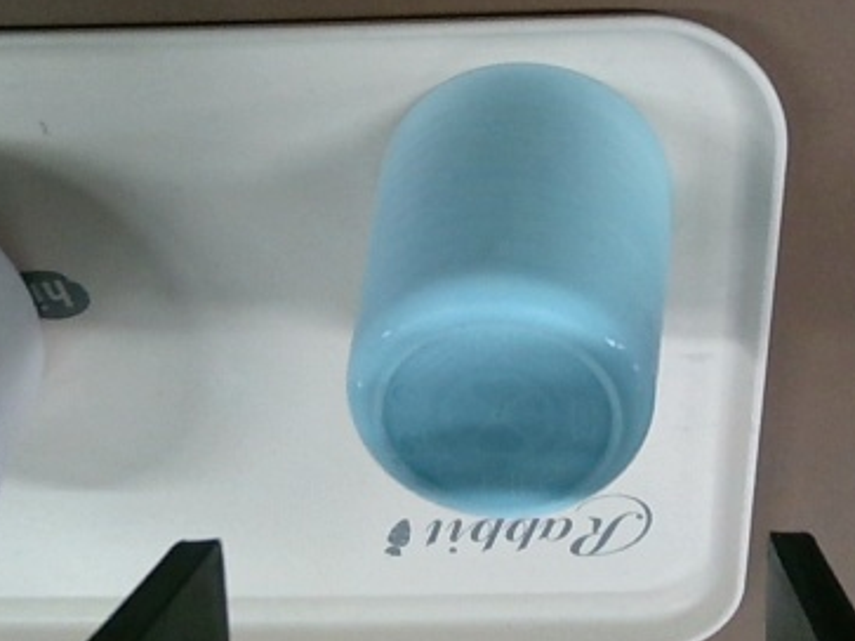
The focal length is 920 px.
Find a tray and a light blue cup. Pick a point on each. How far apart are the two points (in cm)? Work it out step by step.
Tray: at (177, 175), depth ≈ 23.6 cm
Light blue cup: at (507, 340), depth ≈ 15.7 cm
Offset across the image ≈ 9.5 cm
Depth offset = 23.6 − 15.7 = 7.9 cm
Straight-line distance = √(offset across the image² + depth offset²) = √(9.5² + 7.9²) = 12.4 cm
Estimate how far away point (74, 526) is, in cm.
29.5
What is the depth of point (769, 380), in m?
0.269
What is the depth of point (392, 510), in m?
0.291
